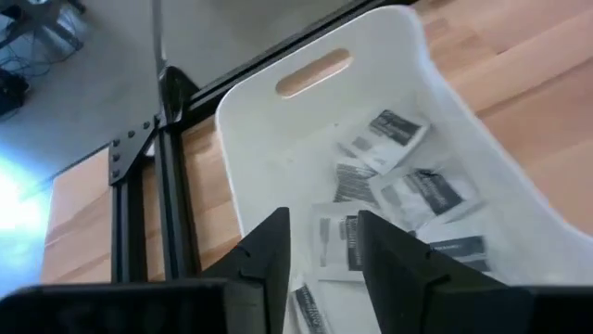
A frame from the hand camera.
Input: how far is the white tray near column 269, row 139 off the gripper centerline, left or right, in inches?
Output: 1.3 inches to the left
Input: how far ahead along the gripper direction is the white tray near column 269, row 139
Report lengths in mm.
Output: Approx. 122 millimetres
